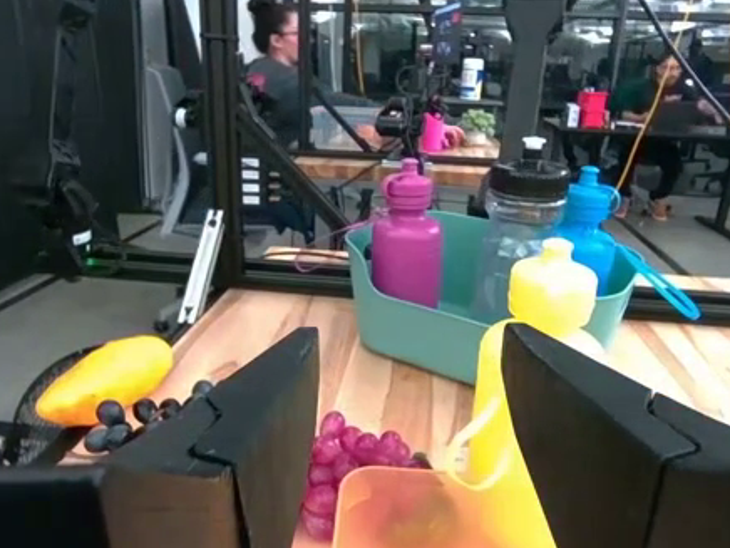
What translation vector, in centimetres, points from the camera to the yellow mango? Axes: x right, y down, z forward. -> [-20.9, 9.4, 45.1]
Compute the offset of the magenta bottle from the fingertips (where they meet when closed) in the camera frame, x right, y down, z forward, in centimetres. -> [2.7, -3.9, 42.0]
